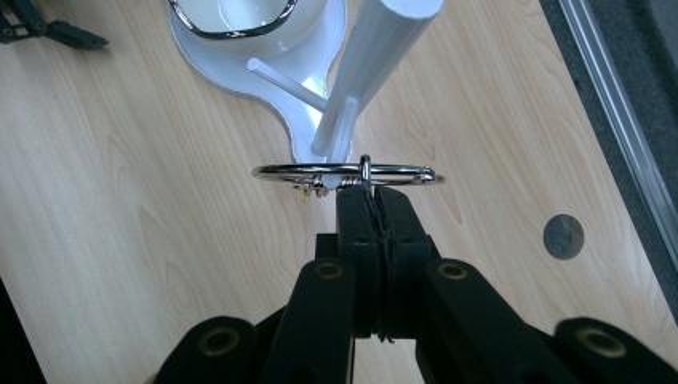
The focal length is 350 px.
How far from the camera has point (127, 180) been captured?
316 millimetres

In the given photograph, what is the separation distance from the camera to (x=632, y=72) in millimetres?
1111

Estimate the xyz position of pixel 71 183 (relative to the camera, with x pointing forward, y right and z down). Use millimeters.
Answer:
(309, -239, -9)

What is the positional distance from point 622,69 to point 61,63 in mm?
1440

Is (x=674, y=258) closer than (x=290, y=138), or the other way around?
(x=290, y=138)

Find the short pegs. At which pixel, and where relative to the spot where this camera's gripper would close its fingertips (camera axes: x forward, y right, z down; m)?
[283, 79], offset (0.072, -0.038, -0.069)

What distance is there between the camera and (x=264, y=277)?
1.081ft

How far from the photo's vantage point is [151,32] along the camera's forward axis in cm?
32.6

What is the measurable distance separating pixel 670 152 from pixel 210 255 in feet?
4.770

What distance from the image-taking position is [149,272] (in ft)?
1.034

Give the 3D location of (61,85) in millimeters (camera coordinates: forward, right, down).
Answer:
(312, -250, -97)

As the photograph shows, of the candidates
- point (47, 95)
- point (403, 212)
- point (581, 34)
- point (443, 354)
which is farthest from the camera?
point (581, 34)

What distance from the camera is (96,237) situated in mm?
310

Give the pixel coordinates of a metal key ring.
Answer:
(346, 173)

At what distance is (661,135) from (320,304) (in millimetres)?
1507

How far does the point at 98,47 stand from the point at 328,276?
34.8 centimetres

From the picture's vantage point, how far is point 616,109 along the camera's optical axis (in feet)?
3.598

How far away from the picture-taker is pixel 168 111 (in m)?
0.325

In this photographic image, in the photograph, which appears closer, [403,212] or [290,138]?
[403,212]
